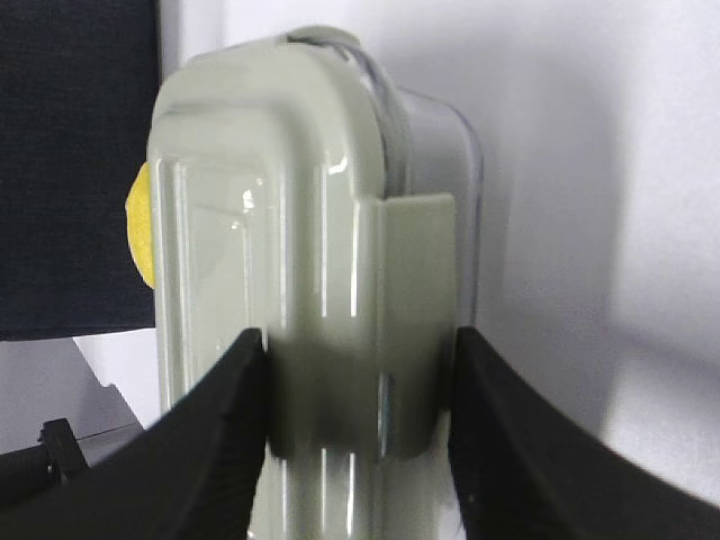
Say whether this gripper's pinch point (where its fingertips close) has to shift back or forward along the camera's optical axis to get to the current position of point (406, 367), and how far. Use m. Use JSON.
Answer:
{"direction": "back", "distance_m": 0.028}

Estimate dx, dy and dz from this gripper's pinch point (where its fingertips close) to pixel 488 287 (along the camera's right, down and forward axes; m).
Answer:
(0.034, -0.016, 0.023)

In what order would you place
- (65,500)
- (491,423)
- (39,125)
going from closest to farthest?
(65,500)
(491,423)
(39,125)

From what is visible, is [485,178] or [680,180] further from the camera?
[485,178]

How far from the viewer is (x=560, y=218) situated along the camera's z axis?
12.4 cm

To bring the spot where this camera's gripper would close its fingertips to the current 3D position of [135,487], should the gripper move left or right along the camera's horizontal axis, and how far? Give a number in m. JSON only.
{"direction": "left", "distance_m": 0.026}

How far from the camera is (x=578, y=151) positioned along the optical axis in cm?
11.9

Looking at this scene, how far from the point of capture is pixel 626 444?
0.389 ft

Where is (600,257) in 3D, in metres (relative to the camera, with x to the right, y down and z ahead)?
(0.050, 0.002, 0.118)

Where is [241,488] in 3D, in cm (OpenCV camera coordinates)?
(-1.9, 3.8, 8.8)

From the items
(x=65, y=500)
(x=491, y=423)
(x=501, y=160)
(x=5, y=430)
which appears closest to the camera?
(x=65, y=500)

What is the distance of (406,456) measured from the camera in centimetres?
9.7

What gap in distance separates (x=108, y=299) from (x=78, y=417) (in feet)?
2.968

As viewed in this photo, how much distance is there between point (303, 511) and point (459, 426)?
1.30 inches

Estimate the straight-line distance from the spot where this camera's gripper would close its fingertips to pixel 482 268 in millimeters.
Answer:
45

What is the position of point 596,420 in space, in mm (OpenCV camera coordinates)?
(52, 38, 123)

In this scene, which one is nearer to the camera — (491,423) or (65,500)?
(65,500)

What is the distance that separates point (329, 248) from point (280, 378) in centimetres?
2.8

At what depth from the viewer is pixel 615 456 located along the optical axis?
0.074m

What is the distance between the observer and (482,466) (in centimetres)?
9.0

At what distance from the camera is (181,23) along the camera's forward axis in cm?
28.8

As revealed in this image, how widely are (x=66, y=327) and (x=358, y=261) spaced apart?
302 mm

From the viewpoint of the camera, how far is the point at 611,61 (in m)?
0.111

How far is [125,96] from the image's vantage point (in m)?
0.311

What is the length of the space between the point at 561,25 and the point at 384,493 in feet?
0.331

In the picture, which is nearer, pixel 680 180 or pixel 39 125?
pixel 680 180

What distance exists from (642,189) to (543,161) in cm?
2.4
